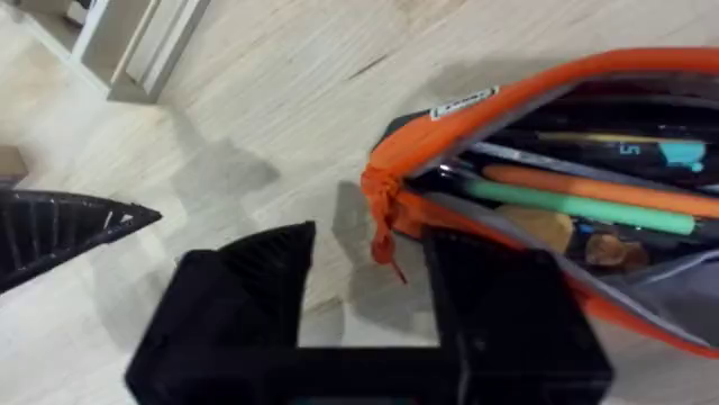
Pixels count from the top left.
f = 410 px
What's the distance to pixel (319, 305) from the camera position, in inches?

12.0 inches

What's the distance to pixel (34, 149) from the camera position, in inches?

14.8 inches

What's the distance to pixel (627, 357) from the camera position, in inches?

9.8 inches

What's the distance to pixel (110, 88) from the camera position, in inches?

11.5 inches

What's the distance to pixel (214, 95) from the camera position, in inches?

12.3 inches

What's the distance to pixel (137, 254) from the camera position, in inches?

13.8 inches

